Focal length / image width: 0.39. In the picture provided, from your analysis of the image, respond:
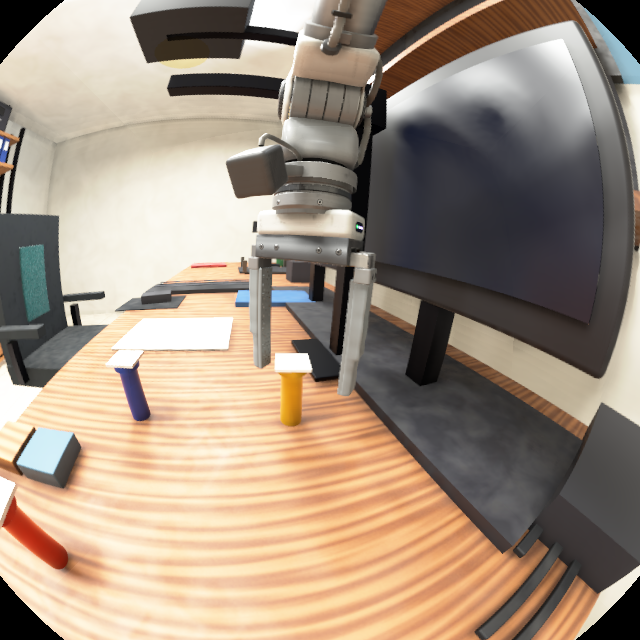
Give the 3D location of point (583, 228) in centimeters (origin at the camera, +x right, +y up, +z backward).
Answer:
(20.5, 7.1, -10.2)

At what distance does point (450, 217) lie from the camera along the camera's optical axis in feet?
0.791

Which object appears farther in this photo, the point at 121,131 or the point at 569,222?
the point at 121,131

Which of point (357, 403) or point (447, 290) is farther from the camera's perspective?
point (357, 403)

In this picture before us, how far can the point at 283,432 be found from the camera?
0.242m

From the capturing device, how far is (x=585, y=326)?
11.3 cm

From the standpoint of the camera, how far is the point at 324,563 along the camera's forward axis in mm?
109

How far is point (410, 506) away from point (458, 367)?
288 mm

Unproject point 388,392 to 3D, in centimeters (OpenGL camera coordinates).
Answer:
(8.9, -9.4, -30.4)

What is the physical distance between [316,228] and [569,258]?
0.208 metres

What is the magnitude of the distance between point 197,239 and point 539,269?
3.366m

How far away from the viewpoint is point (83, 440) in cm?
15.5

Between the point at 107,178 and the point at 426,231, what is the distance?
3.899 m

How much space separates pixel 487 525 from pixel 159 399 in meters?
0.372

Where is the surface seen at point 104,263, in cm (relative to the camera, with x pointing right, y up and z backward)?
(-293.8, 77.0, -239.8)

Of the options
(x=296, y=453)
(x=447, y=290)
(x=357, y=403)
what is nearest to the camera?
(x=296, y=453)

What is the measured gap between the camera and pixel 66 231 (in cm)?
198.6

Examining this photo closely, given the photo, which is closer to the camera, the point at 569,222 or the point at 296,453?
the point at 569,222

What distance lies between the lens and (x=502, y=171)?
16.4 centimetres

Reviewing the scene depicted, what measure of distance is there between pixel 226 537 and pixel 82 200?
4.108 meters

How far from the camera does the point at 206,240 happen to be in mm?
2871

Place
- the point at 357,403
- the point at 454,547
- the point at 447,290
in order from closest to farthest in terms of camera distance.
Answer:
1. the point at 454,547
2. the point at 447,290
3. the point at 357,403

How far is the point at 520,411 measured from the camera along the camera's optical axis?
24.8 centimetres
